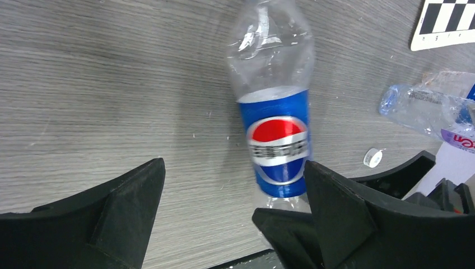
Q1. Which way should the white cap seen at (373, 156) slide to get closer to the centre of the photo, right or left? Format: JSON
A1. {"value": "left"}

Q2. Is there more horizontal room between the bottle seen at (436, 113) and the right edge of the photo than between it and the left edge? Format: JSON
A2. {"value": "no"}

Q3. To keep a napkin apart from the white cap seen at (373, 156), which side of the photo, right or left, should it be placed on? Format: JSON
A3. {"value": "left"}

